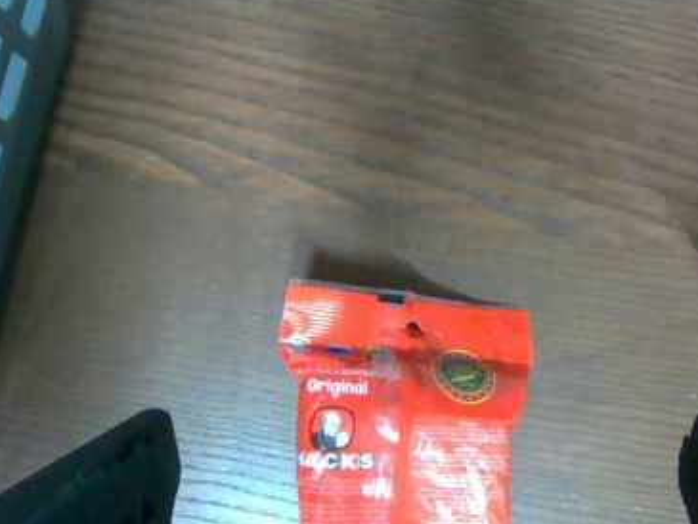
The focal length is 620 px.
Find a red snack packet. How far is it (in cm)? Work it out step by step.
Position in the image: (410, 362)
Edge pixels: (299, 424), (508, 449)
Apparent size = √((508 − 299)² + (449 − 424)²) = 210 px
Physical size ≈ 8.5 cm
Distance = focal length × physical size ÷ apparent size = 620 × 8.5 ÷ 210 = 25.1 cm
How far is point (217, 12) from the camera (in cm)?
30.8
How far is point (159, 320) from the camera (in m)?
0.283
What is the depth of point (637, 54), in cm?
32.1
